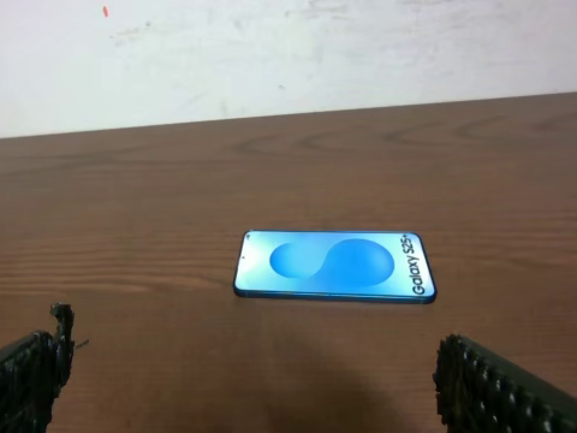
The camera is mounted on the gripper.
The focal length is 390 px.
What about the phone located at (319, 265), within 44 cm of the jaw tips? yep
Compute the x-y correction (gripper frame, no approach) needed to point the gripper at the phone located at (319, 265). right 5.7 cm / down 10.9 cm
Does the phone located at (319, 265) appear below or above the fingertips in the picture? above
